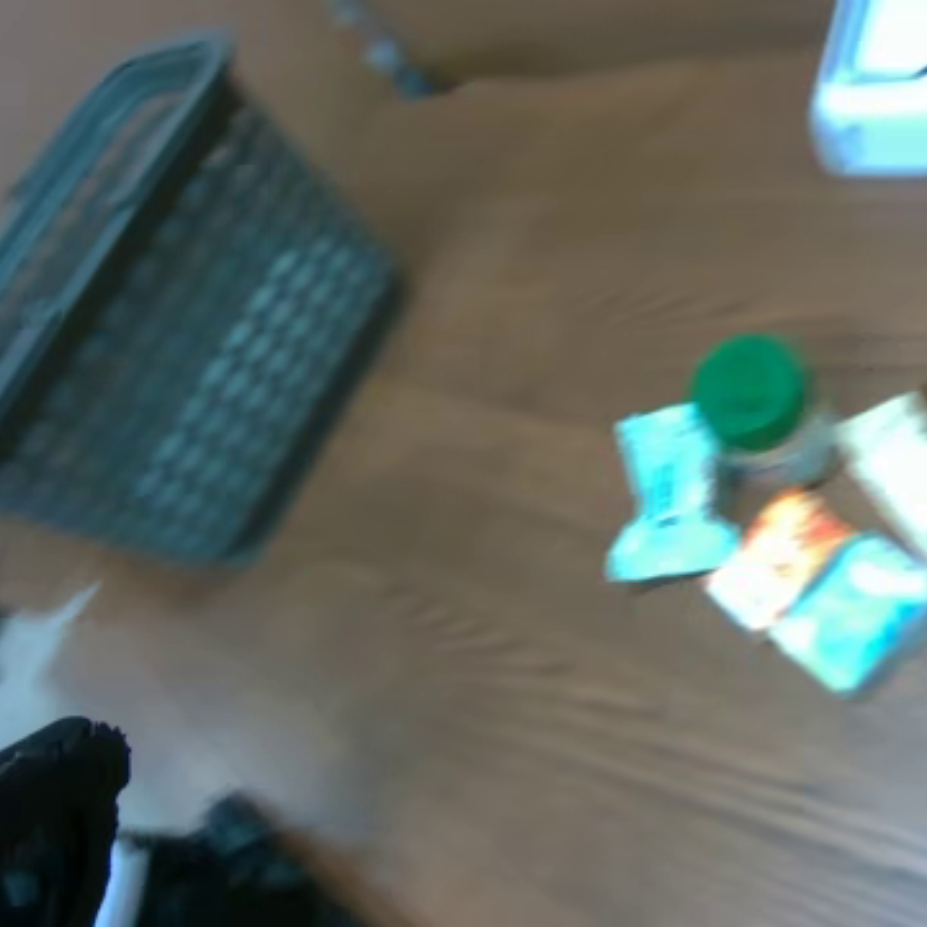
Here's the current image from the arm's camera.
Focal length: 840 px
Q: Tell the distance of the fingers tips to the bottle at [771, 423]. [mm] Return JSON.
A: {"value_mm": 374}
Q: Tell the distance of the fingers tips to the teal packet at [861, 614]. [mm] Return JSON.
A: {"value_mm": 372}
